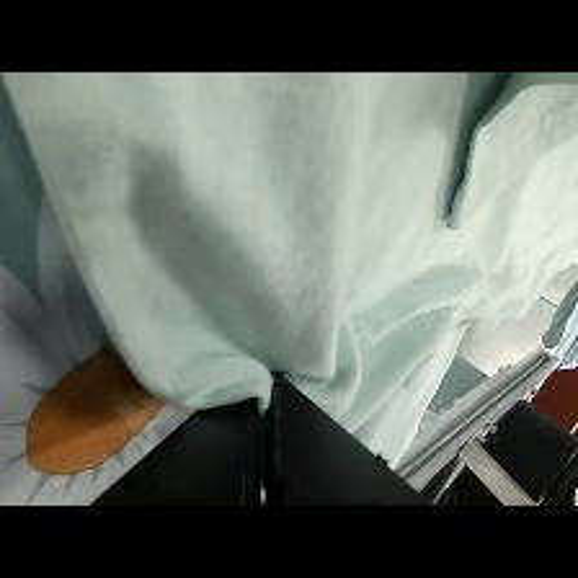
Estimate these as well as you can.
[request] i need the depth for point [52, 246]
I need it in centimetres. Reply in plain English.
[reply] Around 10.1 centimetres.
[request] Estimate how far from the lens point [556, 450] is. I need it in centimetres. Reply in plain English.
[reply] About 57.3 centimetres.
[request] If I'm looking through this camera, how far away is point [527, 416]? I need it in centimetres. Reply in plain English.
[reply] Roughly 60.2 centimetres.
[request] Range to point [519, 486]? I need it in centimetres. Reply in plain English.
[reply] I'd estimate 55.3 centimetres.
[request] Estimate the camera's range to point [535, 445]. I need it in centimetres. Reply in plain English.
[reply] I'd say 57.9 centimetres.
